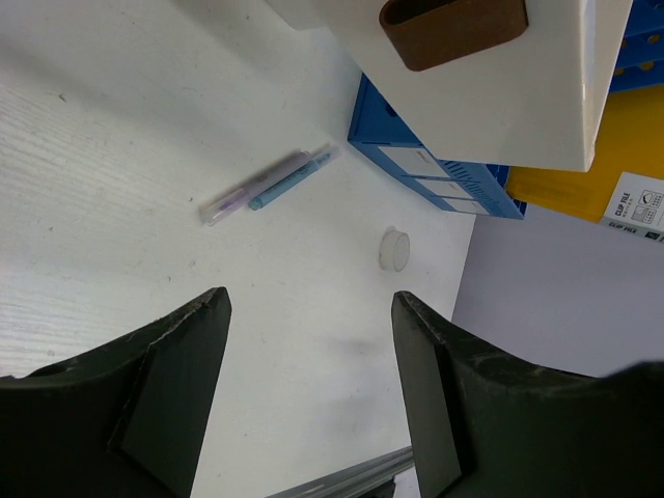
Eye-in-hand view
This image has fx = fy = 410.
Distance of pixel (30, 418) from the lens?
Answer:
52 millimetres
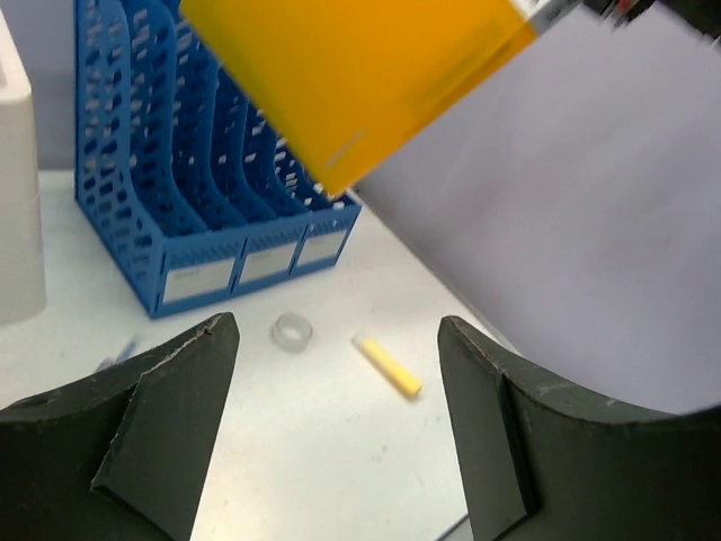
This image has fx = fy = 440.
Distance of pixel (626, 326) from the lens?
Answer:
678 millimetres
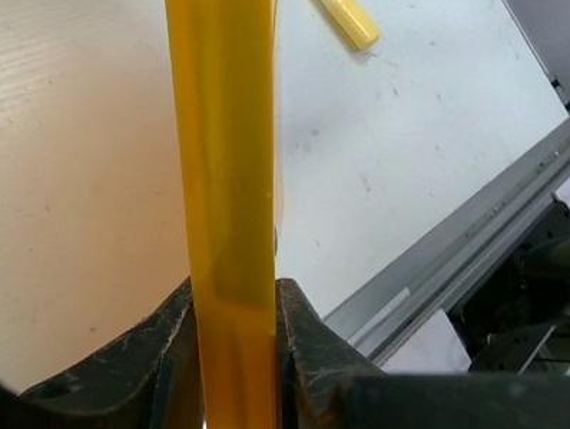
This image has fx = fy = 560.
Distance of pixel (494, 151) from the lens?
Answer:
507 millimetres
